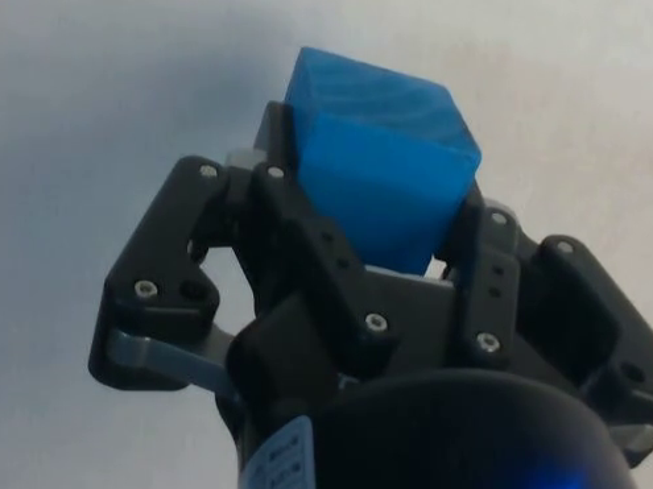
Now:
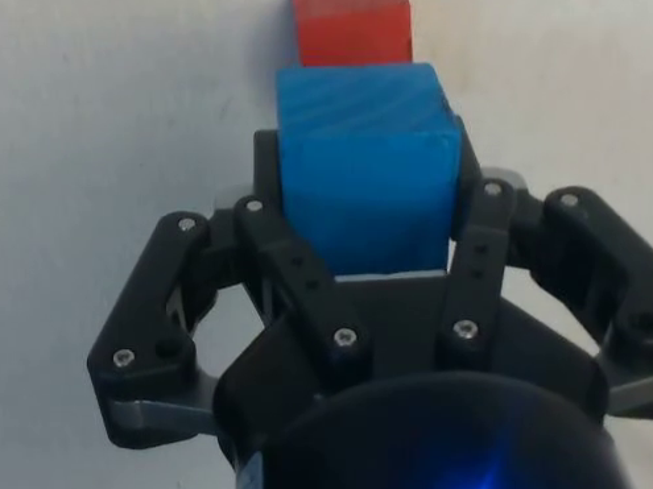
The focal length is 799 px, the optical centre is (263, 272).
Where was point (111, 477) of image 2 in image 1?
out of view
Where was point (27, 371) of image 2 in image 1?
out of view
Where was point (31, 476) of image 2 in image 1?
out of view
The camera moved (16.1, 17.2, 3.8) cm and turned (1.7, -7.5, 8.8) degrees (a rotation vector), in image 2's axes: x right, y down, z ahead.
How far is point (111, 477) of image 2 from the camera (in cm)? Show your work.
Match in image 1: out of view, so can't triangulate
Depth by eye ≈ 56.7 cm
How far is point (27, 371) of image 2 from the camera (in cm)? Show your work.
Match in image 1: out of view, so can't triangulate
Depth by eye ≈ 51.1 cm
